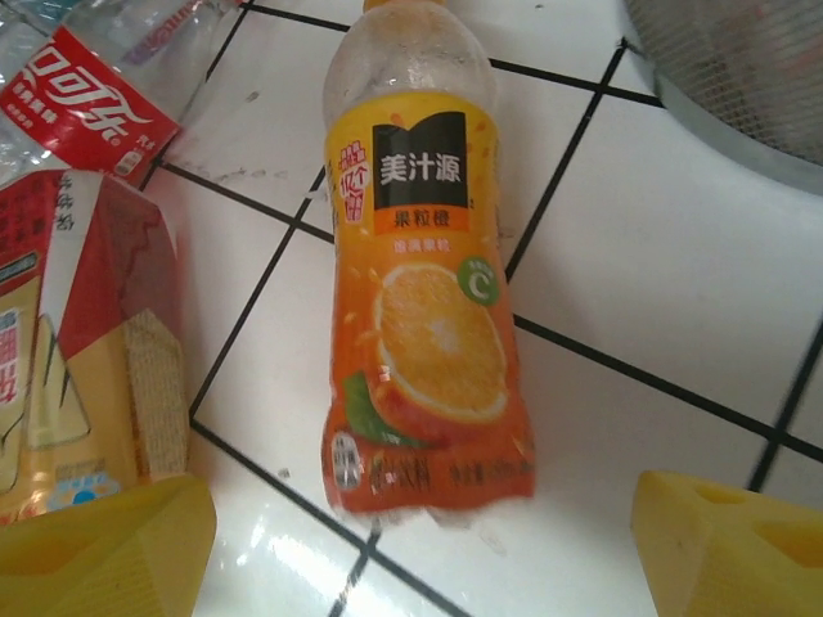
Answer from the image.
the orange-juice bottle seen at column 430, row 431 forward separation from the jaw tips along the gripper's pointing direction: 3.3 cm
